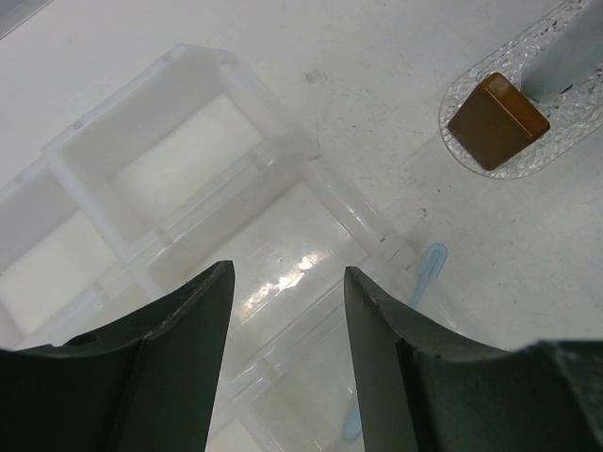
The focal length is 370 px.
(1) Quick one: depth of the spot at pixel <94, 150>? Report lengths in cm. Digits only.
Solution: 31
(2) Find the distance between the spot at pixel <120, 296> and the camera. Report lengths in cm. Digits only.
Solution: 27
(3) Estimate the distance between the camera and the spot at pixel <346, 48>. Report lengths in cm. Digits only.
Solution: 37
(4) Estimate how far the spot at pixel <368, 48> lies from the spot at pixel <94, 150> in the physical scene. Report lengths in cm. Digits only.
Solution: 28
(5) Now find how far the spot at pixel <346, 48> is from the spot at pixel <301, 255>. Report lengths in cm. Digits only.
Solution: 22
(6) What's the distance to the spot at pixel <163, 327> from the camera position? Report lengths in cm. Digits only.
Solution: 8
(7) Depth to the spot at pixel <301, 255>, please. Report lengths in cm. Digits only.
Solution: 35
